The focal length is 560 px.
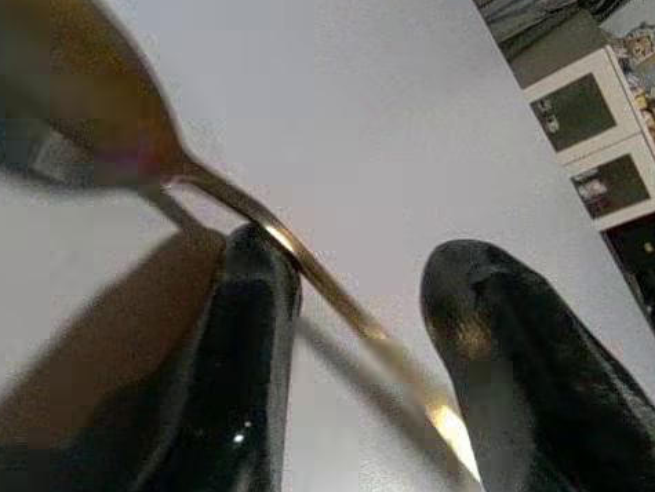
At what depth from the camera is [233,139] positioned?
4.69 inches

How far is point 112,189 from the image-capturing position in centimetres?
9.2

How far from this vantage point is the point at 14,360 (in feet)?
0.233

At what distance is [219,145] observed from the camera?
116 millimetres

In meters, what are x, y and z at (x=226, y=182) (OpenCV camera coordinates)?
(-0.018, -0.011, 0.099)

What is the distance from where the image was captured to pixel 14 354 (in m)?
0.071

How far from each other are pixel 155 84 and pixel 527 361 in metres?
0.067

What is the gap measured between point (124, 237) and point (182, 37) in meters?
0.052

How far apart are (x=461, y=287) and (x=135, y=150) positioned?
0.055 m

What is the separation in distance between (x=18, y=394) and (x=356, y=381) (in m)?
0.065

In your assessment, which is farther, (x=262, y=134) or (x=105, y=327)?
(x=262, y=134)

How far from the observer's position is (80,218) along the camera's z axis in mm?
88

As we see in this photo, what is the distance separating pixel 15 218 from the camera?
0.256 ft

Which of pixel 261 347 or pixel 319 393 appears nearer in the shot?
pixel 261 347

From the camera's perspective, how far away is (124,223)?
8.9 cm

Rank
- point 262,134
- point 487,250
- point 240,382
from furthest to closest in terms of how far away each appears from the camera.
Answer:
1. point 262,134
2. point 487,250
3. point 240,382

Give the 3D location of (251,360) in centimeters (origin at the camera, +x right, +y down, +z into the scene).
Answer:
(-0.8, 1.3, 6.2)

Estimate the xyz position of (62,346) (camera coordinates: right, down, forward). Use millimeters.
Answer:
(-37, 14, 77)

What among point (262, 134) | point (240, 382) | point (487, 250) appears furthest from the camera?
point (262, 134)

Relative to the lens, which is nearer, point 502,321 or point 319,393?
point 502,321

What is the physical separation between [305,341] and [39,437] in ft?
0.155

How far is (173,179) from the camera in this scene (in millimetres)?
94
